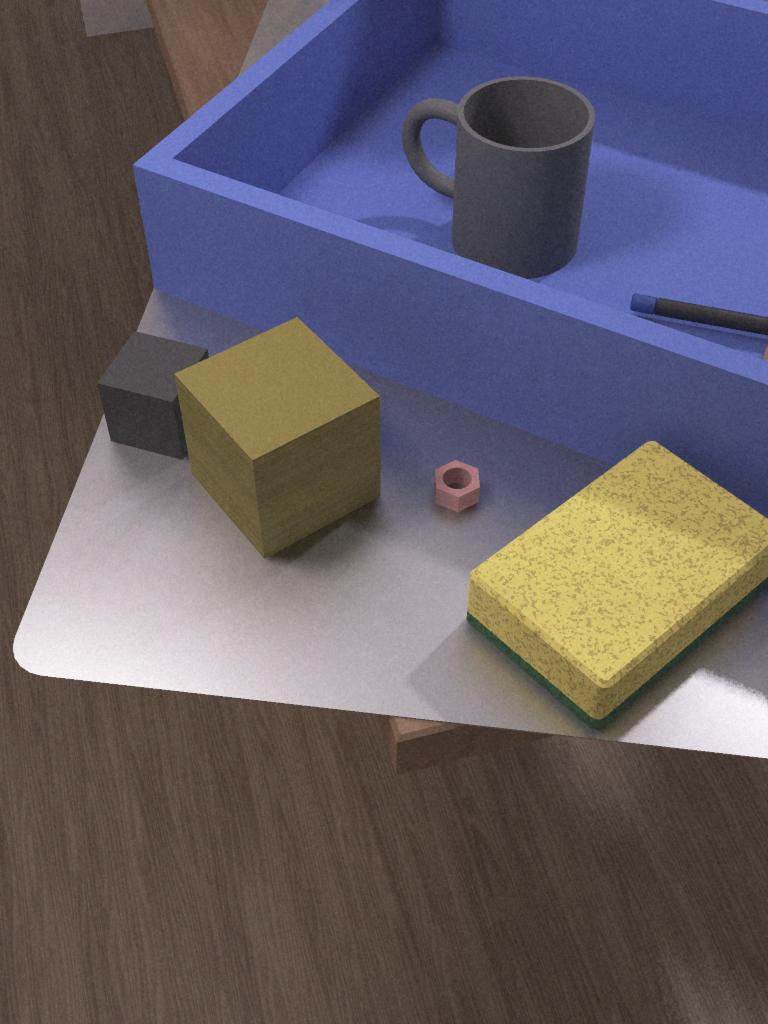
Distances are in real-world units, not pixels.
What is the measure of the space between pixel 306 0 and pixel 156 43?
1479mm

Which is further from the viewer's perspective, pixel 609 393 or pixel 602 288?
pixel 602 288

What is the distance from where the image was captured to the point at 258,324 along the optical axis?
0.636 metres

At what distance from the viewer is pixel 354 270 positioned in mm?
575

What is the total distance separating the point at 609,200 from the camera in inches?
27.70

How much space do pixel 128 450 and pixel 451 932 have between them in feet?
2.419

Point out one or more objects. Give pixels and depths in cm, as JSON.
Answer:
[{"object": "mug", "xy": [510, 185], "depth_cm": 61.6}, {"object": "nut", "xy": [460, 477], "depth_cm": 56.5}]

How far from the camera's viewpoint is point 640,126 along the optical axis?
752 millimetres

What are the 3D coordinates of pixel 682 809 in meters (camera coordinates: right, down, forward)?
(0.294, 0.293, 1.245)

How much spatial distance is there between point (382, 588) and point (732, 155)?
37.3 centimetres

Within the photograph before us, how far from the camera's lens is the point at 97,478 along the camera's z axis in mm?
571

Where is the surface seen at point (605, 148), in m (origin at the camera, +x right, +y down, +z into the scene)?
(0.129, -0.212, 0.737)

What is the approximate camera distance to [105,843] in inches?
48.18

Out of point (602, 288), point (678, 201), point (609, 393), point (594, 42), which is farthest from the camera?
point (594, 42)

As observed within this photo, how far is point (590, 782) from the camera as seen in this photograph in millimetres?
1265

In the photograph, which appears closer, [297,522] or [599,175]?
[297,522]

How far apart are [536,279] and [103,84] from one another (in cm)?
168.2

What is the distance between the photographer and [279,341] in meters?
0.540
